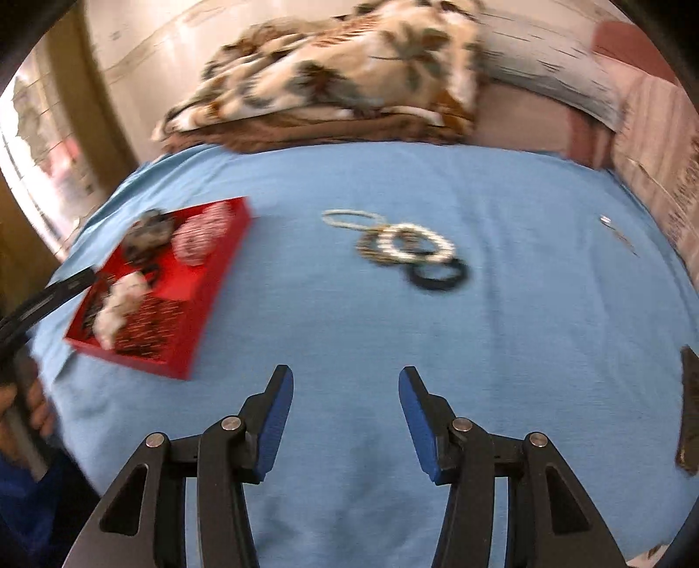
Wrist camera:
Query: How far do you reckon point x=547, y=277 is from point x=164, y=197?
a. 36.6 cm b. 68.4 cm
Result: b
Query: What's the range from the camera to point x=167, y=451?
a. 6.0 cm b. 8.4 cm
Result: a
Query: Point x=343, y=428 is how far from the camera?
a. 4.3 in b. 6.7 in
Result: b
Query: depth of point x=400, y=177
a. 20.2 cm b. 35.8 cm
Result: b
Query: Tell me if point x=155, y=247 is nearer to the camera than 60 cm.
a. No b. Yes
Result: b
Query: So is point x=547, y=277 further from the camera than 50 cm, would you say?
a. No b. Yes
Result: a
